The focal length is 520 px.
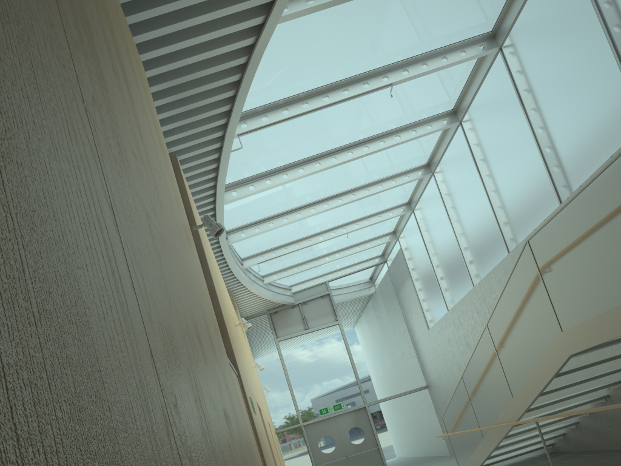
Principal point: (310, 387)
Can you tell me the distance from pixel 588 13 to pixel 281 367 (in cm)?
1092

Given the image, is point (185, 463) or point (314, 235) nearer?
point (185, 463)

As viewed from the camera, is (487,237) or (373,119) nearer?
(373,119)

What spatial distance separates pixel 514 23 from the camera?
22.7ft

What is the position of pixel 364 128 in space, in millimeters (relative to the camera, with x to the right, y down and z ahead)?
(896, -4263, 8504)

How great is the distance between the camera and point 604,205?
410 cm

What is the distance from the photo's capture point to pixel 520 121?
7.39 metres

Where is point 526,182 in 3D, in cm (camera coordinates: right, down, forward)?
(322, -304, 768)

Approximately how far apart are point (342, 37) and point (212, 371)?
19.8 ft

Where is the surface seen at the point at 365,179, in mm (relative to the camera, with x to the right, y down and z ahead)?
(1102, -4175, 10346)

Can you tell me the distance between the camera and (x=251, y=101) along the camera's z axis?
679 centimetres

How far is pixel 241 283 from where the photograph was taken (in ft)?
40.0

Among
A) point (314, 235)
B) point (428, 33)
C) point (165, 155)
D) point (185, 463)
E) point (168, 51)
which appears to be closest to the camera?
point (185, 463)

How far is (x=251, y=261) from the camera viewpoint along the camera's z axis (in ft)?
39.7

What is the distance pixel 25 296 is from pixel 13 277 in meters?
0.02

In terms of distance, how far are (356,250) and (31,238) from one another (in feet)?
46.0

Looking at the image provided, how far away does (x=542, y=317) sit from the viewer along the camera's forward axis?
17.8ft

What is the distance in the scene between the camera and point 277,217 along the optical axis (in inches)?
412

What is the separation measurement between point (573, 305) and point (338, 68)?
4495 millimetres

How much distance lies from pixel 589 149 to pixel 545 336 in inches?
103

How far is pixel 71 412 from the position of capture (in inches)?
20.6

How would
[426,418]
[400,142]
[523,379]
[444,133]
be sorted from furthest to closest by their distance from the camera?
[426,418] → [444,133] → [400,142] → [523,379]

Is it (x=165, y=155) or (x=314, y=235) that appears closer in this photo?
(x=165, y=155)
